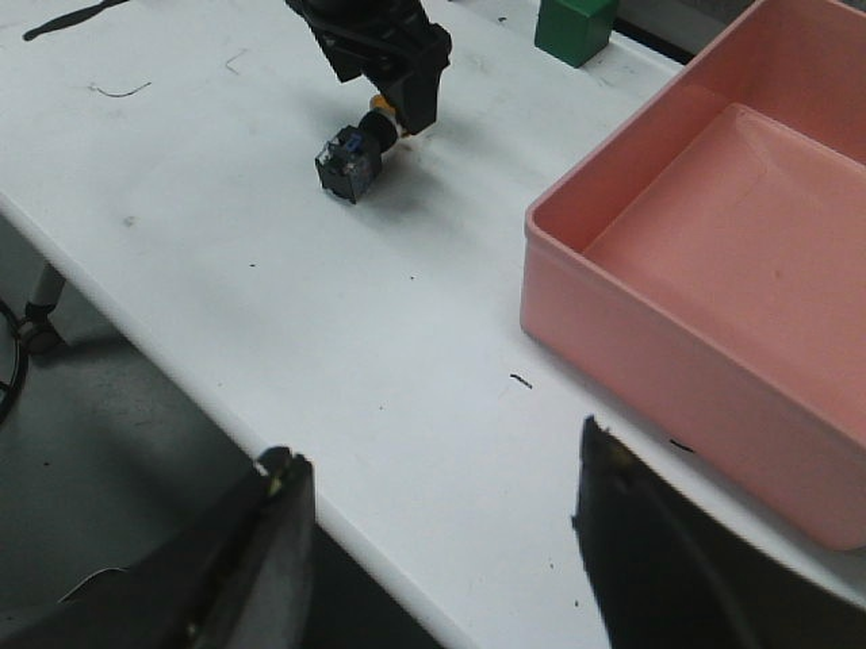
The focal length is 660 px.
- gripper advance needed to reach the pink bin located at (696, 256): 0.34 meters
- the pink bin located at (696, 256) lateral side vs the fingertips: right
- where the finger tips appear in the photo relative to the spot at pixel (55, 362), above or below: below
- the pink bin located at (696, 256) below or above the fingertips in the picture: above
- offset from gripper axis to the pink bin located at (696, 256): 0.18 meters right / 0.06 meters down
